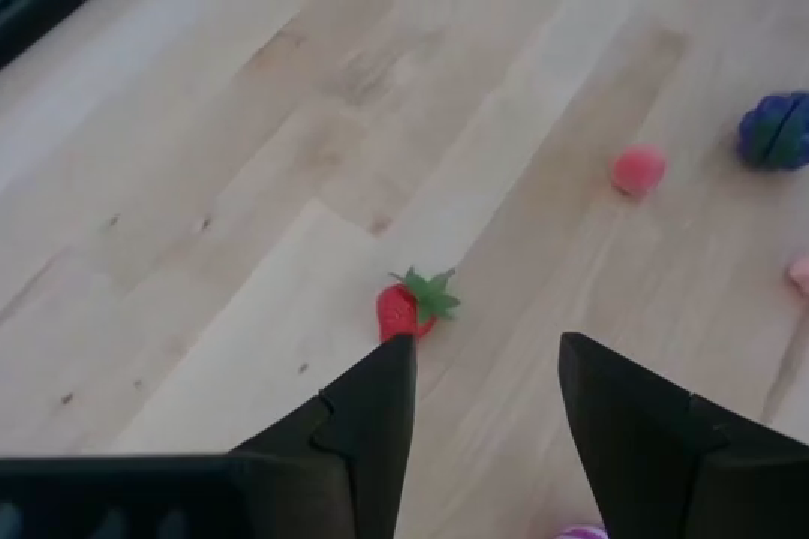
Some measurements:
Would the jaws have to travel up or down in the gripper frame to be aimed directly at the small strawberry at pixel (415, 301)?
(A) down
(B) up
A

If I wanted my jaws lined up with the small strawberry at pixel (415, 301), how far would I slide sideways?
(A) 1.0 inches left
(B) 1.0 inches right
A

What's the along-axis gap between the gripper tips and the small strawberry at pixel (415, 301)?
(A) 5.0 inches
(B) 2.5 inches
A

